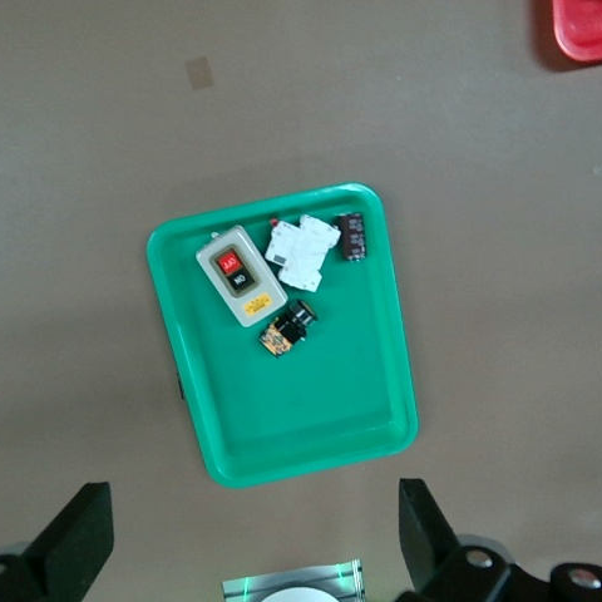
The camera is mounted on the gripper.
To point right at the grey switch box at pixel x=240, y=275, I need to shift 4.1 centimetres left and 6.4 centimetres up.
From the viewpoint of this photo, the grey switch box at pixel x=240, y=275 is 51.2 centimetres away.
